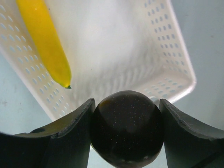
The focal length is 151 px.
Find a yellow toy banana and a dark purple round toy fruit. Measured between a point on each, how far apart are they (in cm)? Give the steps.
Yellow toy banana: pixel (46, 42), depth: about 21.0 cm
Dark purple round toy fruit: pixel (127, 127), depth: about 10.9 cm
Gap in the image plane: about 14.8 cm
Depth gap = 21.0 - 10.9 = 10.1 cm
Distance = sqrt(gap in the image plane^2 + depth gap^2) = sqrt(14.8^2 + 10.1^2) = 17.9 cm
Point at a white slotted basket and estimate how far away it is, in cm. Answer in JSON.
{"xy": [172, 63], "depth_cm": 26.9}
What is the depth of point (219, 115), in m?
0.375
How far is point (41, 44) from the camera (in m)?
0.209
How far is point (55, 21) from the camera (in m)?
0.243
